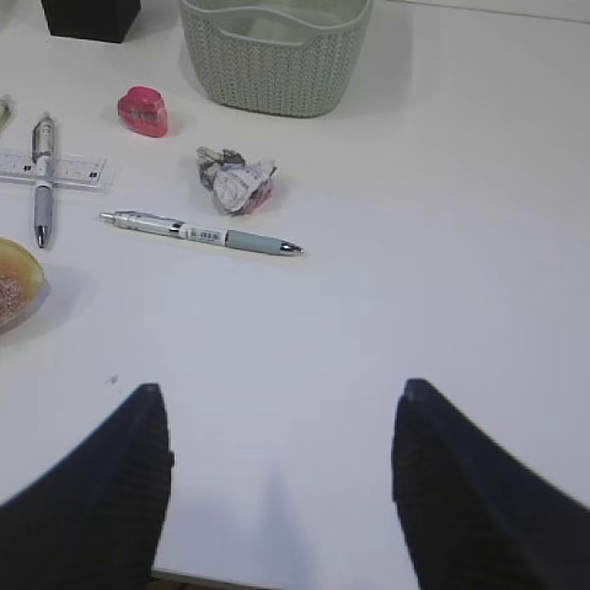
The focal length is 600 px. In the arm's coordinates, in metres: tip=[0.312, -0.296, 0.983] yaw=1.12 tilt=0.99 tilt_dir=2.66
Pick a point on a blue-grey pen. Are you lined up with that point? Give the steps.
Blue-grey pen: at (127, 220)
Where the gripper would land if it went straight down: (253, 555)
Offset right in the picture ≈ -0.091 m
Offset up in the picture ≈ 0.222 m
Picture right, in the arm's axes = (cos(yaw), sin(yaw)) = (cos(1.12), sin(1.12)) = (0.436, 0.900)
Picture up, in the arm's axes = (-sin(yaw), cos(yaw)) = (-0.900, 0.436)
Move = offset right × picture right + offset up × picture up = -0.091 × (0.436, 0.900) + 0.222 × (-0.900, 0.436) = (-0.239, 0.015) m
Goal = tip + move = (0.312, -0.296) + (-0.239, 0.015) = (0.073, -0.281) m
Distance to move = √((-0.239)² + 0.015²) = 0.239 m
Lined up (within 0.02 m)? 0.239 ≥ 0.02, so no
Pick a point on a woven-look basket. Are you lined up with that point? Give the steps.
Woven-look basket: at (266, 55)
Where the gripper would land if it went straight down: (253, 555)
Offset right in the picture ≈ 0.008 m
Offset up in the picture ≈ 0.351 m
Picture right, in the arm's axes = (cos(yaw), sin(yaw)) = (cos(1.12), sin(1.12)) = (0.436, 0.900)
Picture up, in the arm's axes = (-sin(yaw), cos(yaw)) = (-0.900, 0.436)
Move = offset right × picture right + offset up × picture up = 0.008 × (0.436, 0.900) + 0.351 × (-0.900, 0.436) = (-0.312, 0.160) m
Goal = tip + move = (0.312, -0.296) + (-0.312, 0.160) = (0.000, -0.136) m
Distance to move = √((-0.312)² + 0.160²) = 0.351 m
Lined up (within 0.02 m)? 0.351 ≥ 0.02, so no
